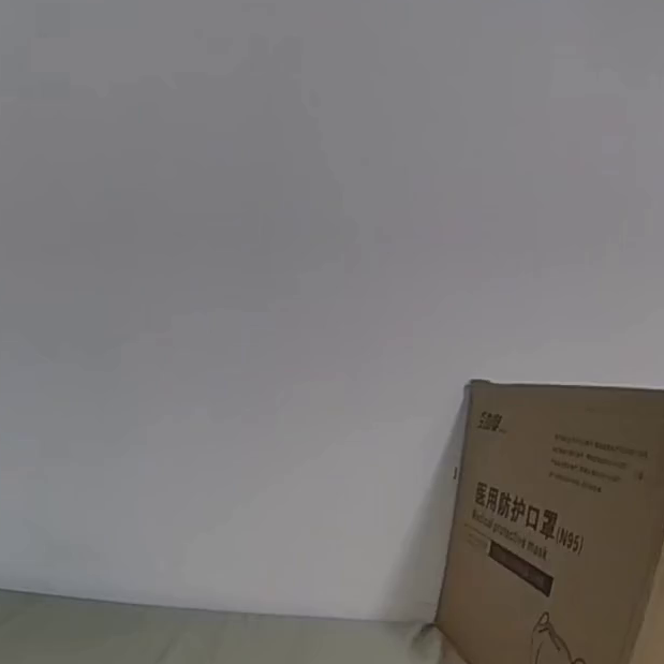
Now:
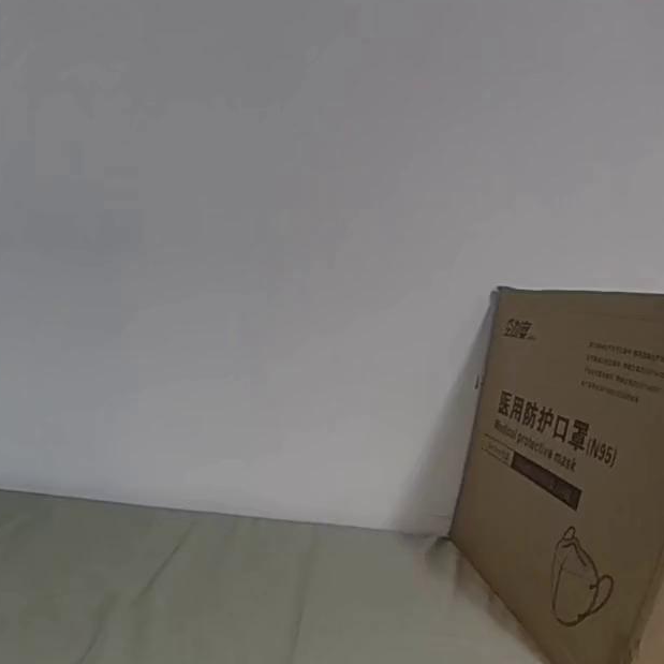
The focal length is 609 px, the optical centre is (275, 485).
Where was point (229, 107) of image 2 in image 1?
[209, 219]
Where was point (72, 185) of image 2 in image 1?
[63, 296]
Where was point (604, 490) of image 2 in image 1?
[573, 577]
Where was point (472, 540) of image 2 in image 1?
[456, 626]
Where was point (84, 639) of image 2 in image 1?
out of view
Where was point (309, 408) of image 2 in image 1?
[294, 505]
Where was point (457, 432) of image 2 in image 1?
[438, 522]
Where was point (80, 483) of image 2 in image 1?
[77, 581]
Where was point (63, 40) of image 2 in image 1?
[52, 154]
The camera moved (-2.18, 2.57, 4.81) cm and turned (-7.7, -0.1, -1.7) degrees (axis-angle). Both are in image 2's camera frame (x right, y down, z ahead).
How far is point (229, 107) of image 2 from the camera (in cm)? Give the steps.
Same point in image 1: (209, 219)
Lens distortion: too large to triangulate
Depth: about 90.8 cm
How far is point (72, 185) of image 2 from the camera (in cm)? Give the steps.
Same point in image 1: (63, 296)
Lens distortion: too large to triangulate
Depth: about 92.1 cm
